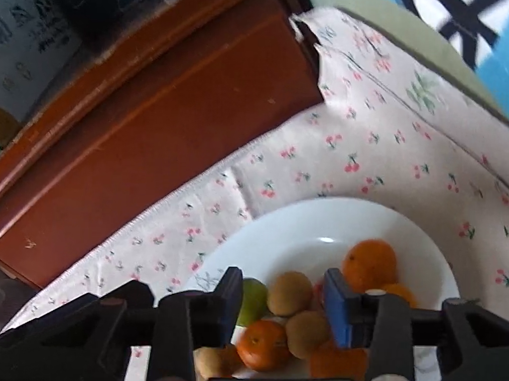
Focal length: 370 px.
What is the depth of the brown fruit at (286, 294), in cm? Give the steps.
Actual span ≈ 2.7 cm
Opposite edges: (268, 294), (312, 294)
Span in pixels = 312 − 268 = 44 px
Depth = focal length × actual span / span in pixels = 370 × 2.7 / 44 = 22.7 cm
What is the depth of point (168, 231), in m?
0.356
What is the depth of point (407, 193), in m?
0.254
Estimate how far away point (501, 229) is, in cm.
19.0
